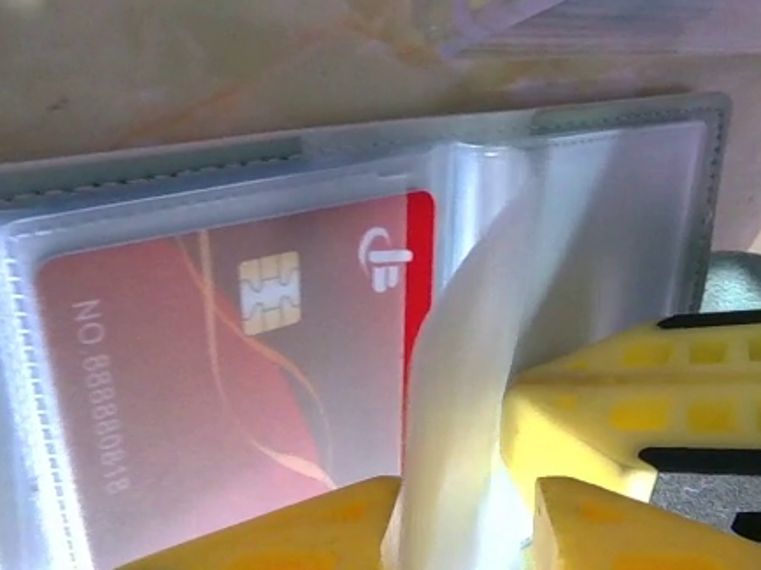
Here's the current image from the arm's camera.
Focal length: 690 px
1. With the translucent sleeve leaf located at x=470, y=341 as the goal, is the required motion of the red credit card located at x=218, y=341 to the left or to the right in the image?
right
2. Quick question: up or down in the image to get the gripper away from the red credit card located at x=218, y=341?
down
